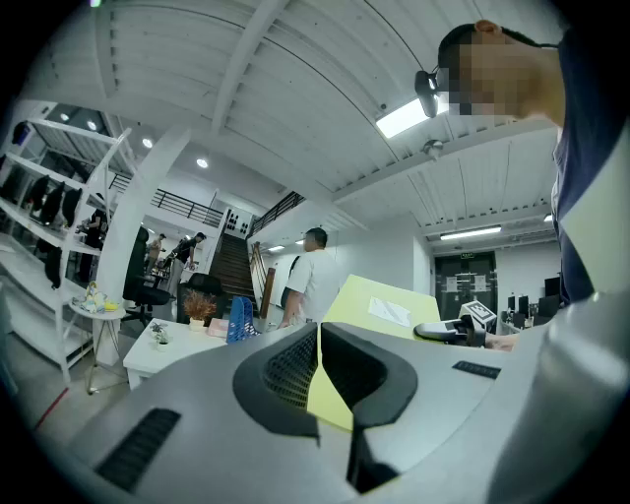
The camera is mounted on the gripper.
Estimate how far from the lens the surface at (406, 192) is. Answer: 208.8 centimetres
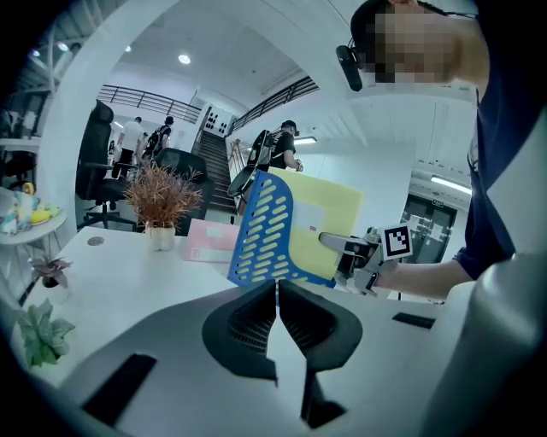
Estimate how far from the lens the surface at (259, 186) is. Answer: 28.9 centimetres
